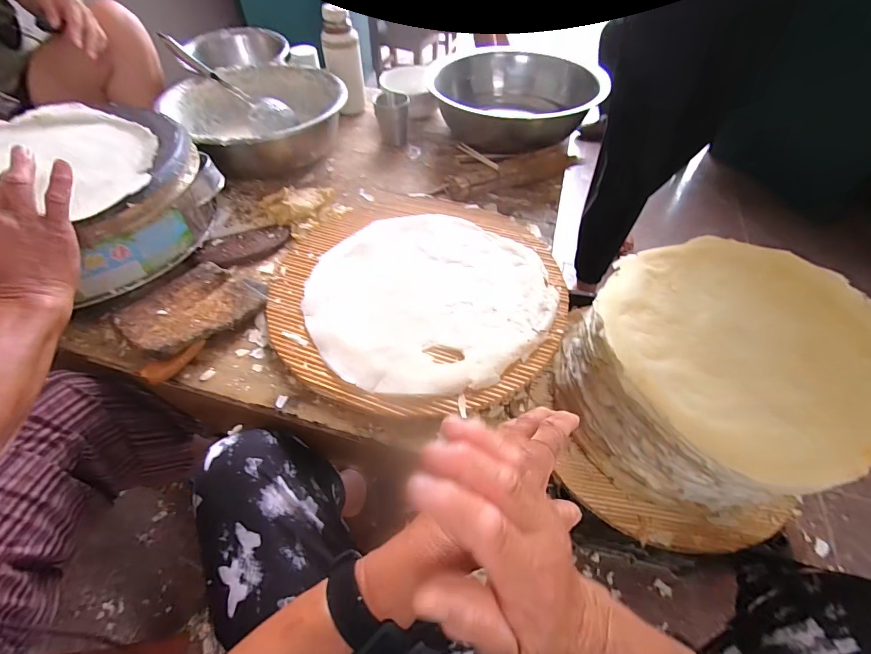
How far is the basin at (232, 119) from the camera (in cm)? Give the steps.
Endpoints: (155, 106), (343, 106)
Physical span ≈ 40.0 cm
Apparent span = 343 - 155 = 188 px
Focal length ≈ 380 px
Distance from the camera = focal length · physical span / apparent span = 380 · 40.0 / 188 = 80.9 cm
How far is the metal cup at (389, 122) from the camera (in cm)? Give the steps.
Endpoints: (392, 92), (389, 146)
Physical span ≈ 12.0 cm
Apparent span = √((392 - 389)² + (146 - 92)²) = 54 px
Distance from the camera = focal length · physical span / apparent span = 380 · 12.0 / 54 = 84.4 cm
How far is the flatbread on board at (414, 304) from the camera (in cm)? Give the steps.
Endpoints: (301, 304), (559, 304)
Physical span ≈ 37.1 cm
Apparent span = 559 - 301 = 258 px
Distance from the camera = focal length · physical span / apparent span = 380 · 37.1 / 258 = 54.6 cm
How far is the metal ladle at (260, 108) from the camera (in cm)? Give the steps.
Endpoints: (159, 35), (296, 116)
Physical span ≈ 34.4 cm
Apparent span = √((296 - 159)² + (116 - 35)²) = 159 px
Distance from the camera = focal length · physical span / apparent span = 380 · 34.4 / 159 = 82.2 cm
